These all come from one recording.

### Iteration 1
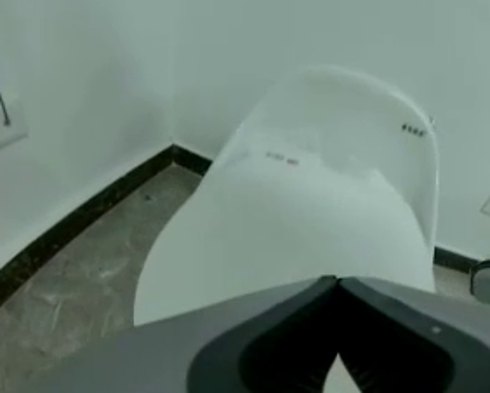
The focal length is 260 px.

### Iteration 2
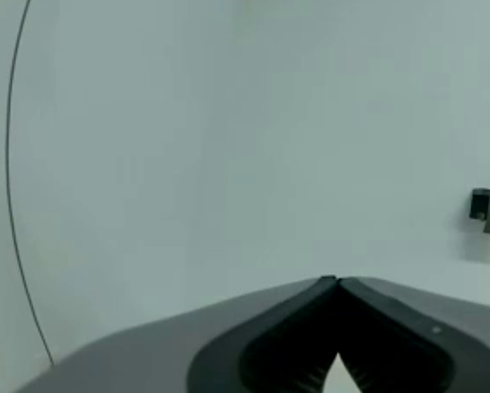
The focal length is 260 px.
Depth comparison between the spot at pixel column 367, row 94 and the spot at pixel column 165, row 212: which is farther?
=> The spot at pixel column 165, row 212 is further.
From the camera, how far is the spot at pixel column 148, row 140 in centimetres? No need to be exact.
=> The spot at pixel column 148, row 140 sits about 91cm away.
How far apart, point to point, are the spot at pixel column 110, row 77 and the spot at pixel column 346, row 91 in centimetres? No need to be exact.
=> Approximately 78cm.
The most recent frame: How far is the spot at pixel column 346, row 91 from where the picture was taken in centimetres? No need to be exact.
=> 85cm from the camera.
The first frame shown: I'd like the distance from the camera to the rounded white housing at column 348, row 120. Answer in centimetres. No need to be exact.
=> The rounded white housing at column 348, row 120 sits about 47cm away.
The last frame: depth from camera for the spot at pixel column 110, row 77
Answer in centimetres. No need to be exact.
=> 73cm.
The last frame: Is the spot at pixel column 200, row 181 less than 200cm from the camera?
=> Yep
